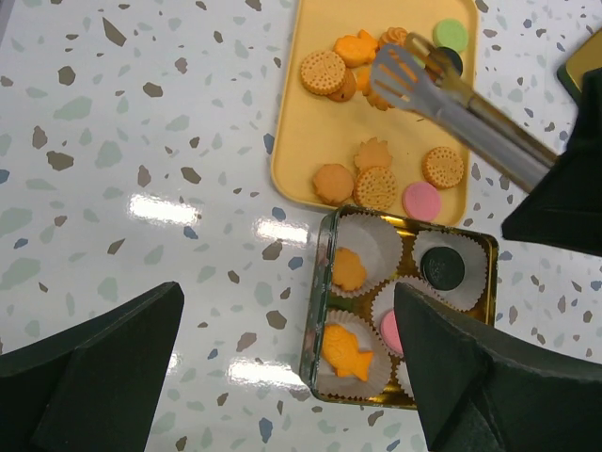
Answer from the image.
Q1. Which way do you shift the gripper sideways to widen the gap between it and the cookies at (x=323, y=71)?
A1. Left.

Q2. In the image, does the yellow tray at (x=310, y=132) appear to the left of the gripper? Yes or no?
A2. No.

